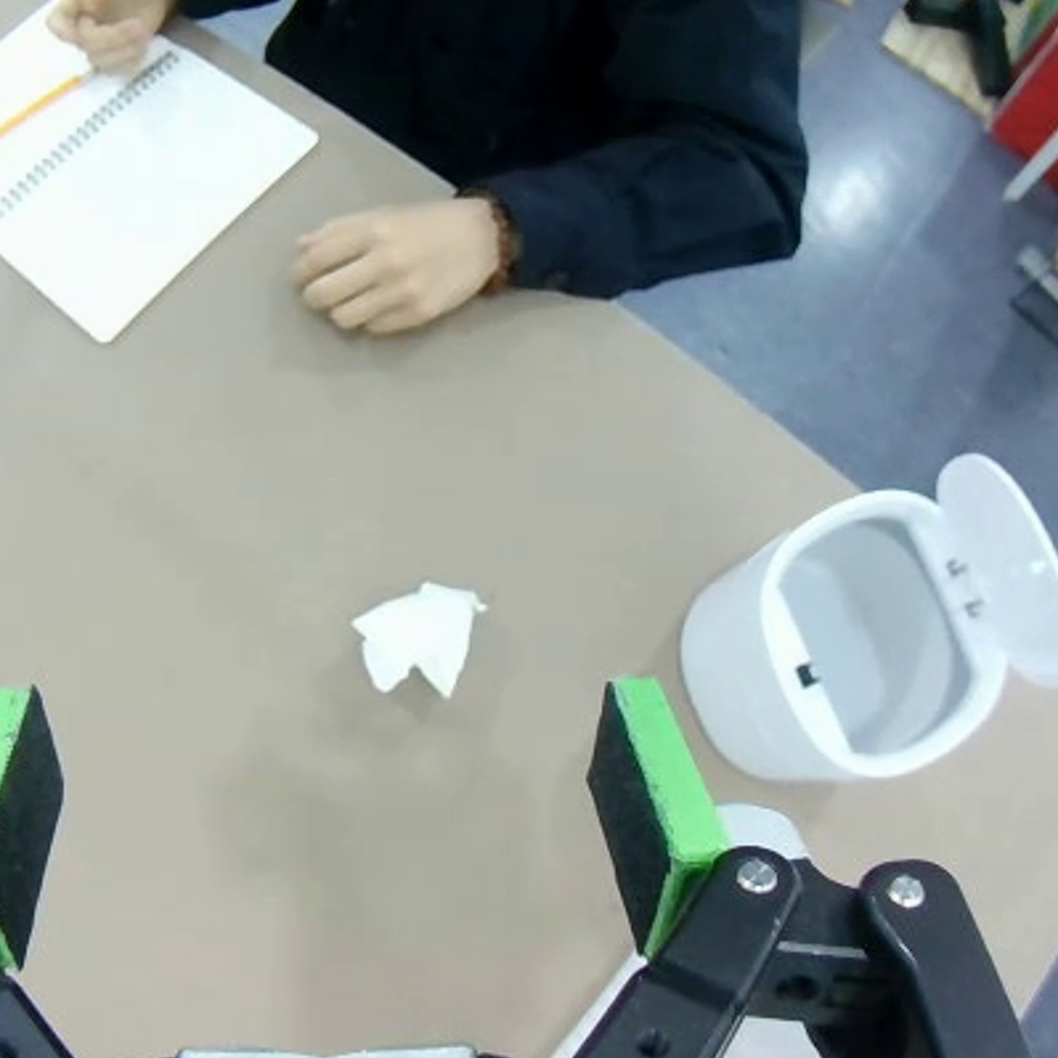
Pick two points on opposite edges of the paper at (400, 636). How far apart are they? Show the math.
Physical size ~ 6.9 cm
Endpoints: (353, 630), (471, 645)
Size in the image = sqrt((471 - 353)**2 + (645 - 630)**2) = 119 px
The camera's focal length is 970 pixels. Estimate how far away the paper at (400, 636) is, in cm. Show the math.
Distance from the camera = focal length * physical size / size in the image = 970 * 6.9 / 119 = 56.2 cm
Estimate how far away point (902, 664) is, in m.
0.512
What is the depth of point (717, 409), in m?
0.600
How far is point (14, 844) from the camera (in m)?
0.108
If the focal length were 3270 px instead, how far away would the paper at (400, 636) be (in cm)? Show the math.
Distance from the camera = focal length * physical size / size in the image = 3270 * 6.9 / 119 = 189.6 cm
